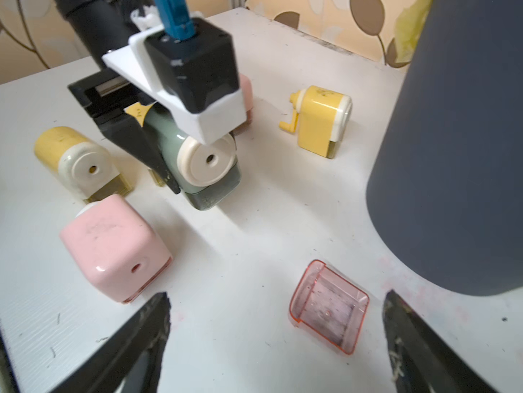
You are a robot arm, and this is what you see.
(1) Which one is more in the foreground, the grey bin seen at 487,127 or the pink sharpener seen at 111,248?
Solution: The grey bin.
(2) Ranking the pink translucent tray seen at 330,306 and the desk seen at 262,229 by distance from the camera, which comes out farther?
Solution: The desk.
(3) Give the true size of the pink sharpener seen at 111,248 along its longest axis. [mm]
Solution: Approx. 83 mm.
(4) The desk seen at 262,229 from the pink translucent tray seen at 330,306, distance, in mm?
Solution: Approx. 107 mm.
